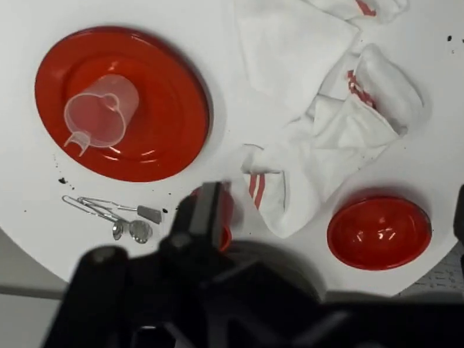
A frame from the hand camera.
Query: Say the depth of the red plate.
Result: Roughly 65.7 cm
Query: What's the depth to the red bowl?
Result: Roughly 72.5 cm
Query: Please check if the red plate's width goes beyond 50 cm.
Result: No
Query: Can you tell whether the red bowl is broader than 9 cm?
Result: Yes
